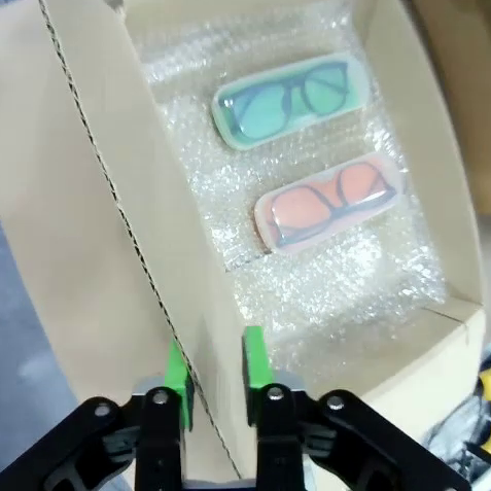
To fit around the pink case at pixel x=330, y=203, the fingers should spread 6.2 cm.
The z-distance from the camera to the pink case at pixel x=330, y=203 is 35.9 cm.
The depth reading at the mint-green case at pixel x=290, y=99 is 32.6 cm.
